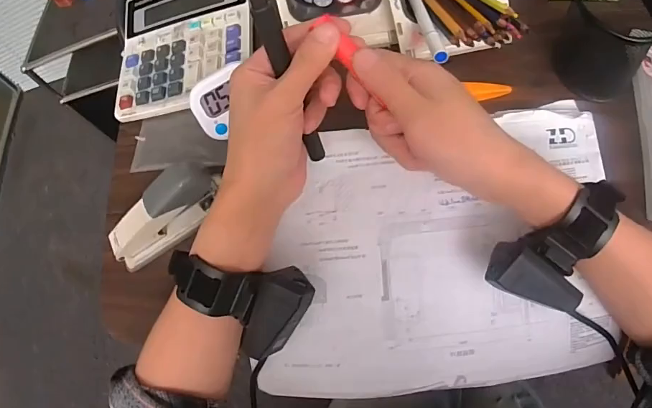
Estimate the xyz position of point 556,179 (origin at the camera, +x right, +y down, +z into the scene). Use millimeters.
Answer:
(137, -12, 236)

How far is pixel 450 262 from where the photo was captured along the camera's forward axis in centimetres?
30.9

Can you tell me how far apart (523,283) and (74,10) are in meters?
1.092

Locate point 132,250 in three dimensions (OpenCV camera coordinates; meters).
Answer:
(-0.168, 0.043, 0.359)

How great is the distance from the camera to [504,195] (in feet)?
0.796

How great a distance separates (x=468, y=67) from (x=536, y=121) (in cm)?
7.9

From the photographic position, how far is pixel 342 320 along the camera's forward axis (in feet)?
1.051

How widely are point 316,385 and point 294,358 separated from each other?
1.06 inches

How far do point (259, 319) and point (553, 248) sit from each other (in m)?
0.198

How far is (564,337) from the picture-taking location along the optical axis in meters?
0.282

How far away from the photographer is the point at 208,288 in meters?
0.283

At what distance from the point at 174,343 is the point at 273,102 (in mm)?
178

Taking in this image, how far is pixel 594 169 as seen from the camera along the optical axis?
0.999 feet

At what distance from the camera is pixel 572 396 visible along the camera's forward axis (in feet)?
2.670

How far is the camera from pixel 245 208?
278 mm

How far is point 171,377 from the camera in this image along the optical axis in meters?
0.285

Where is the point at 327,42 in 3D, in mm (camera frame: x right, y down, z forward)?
(1, -97, 255)
